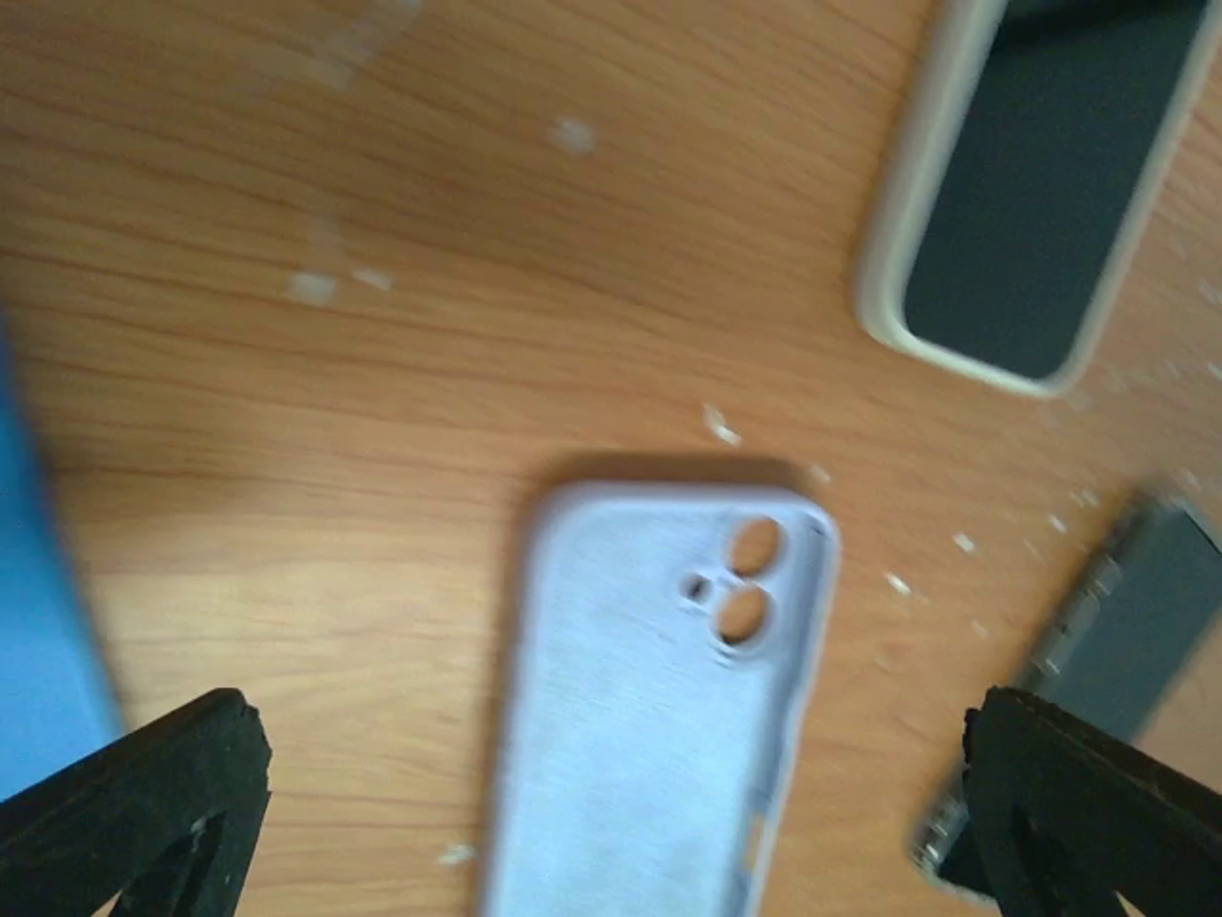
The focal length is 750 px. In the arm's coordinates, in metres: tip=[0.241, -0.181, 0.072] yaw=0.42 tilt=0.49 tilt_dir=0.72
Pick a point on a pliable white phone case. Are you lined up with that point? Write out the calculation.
Pliable white phone case: at (652, 734)
Where the gripper would land: (468, 553)
Error right in the image ≈ 0.041 m
Error up in the image ≈ -0.055 m
Image right, in the arm's axes = (cos(yaw), sin(yaw)) = (cos(0.42), sin(0.42)) = (0.913, 0.408)
Image up, in the arm's axes = (-sin(yaw), cos(yaw)) = (-0.408, 0.913)
Move = error right * image right + error up * image up = 0.041 * (0.913, 0.408) + (-0.055) * (-0.408, 0.913) = (0.060, -0.033) m
Goal = tip + move = (0.241, -0.181) + (0.060, -0.033) = (0.301, -0.214) m
Distance to move = sqrt(0.060^2 + (-0.033)^2) = 0.068 m
Lined up (within 0.02 m)? 0.068 >= 0.02, so no
